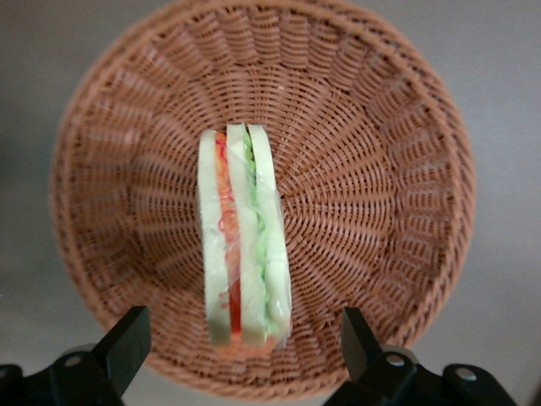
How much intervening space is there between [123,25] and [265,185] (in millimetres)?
184

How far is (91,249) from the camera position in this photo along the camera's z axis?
0.808 feet

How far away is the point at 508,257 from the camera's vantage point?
28.5 centimetres

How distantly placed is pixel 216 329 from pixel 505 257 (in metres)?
0.260

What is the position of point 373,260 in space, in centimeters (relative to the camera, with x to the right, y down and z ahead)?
(8.3, 4.4, 27.0)

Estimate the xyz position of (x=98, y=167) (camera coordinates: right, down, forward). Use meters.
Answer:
(-0.129, -0.030, 0.242)

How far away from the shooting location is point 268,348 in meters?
0.173

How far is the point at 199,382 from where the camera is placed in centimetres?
25.2

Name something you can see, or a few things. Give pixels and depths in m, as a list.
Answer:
- basket [380, 169]: 0.254 m
- sandwich [243, 238]: 0.175 m

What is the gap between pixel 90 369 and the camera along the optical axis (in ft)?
0.336

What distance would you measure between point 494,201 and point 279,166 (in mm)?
186

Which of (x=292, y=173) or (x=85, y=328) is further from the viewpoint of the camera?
(x=85, y=328)

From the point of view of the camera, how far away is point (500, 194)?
0.275m

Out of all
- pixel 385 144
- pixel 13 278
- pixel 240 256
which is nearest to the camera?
pixel 240 256

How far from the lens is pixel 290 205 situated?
0.261 meters

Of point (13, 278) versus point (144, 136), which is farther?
point (13, 278)

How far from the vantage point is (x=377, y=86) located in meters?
0.226

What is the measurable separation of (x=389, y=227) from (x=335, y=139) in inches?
3.29
